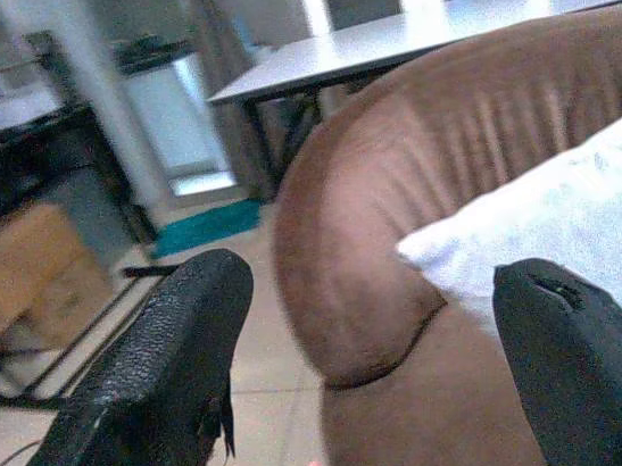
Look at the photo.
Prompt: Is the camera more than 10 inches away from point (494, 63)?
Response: yes

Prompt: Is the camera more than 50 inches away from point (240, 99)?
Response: no

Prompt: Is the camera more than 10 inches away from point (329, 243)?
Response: yes

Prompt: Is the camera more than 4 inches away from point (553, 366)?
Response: no

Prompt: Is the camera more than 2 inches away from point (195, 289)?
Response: yes

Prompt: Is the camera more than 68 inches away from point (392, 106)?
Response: no

